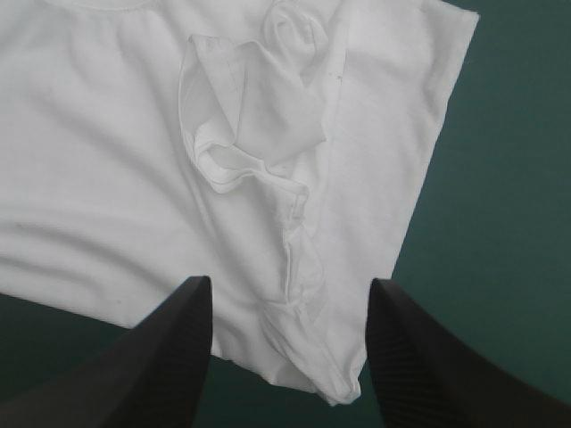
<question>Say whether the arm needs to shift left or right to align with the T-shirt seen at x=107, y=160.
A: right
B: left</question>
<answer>B</answer>
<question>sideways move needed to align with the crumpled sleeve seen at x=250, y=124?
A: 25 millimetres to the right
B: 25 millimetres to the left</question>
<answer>B</answer>
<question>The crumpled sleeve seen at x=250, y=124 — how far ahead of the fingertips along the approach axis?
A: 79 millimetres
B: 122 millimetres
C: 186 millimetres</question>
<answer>C</answer>
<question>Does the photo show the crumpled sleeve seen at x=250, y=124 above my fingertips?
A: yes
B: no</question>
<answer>A</answer>
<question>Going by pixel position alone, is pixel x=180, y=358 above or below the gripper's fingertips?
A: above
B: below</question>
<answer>B</answer>
